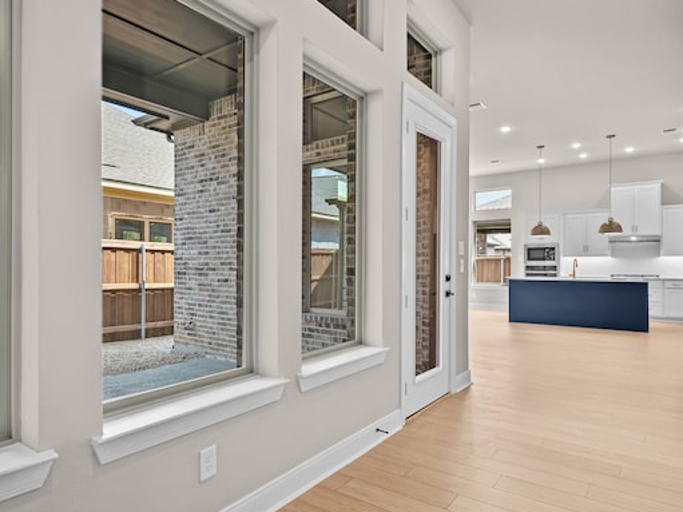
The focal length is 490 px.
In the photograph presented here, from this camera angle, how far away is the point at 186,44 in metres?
2.16

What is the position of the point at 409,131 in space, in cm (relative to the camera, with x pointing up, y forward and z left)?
(86, 336, -47)

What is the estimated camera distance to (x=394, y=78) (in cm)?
317

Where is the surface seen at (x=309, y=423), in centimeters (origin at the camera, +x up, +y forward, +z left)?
(-84, 245, 16)

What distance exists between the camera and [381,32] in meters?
3.04

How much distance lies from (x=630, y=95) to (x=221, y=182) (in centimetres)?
600

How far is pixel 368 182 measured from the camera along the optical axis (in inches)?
121

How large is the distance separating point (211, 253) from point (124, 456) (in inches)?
36.9

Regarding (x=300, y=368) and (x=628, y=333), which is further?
(x=628, y=333)

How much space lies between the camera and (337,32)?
8.60 feet

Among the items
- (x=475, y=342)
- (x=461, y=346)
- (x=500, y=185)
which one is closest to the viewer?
(x=461, y=346)

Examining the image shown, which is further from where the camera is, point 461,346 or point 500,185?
point 500,185

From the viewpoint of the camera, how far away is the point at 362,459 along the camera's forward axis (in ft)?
9.03

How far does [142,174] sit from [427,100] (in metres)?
2.31

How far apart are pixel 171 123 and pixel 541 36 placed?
3933 millimetres

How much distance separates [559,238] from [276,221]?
30.3 feet

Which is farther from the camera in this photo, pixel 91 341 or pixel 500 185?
pixel 500 185

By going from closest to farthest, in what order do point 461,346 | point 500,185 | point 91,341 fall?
point 91,341, point 461,346, point 500,185

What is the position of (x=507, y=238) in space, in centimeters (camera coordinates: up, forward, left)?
(40, 1124, -382)

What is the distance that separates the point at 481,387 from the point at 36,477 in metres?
3.60

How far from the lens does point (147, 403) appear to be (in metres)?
1.85

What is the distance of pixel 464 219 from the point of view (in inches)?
169

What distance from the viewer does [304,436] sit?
7.92 ft
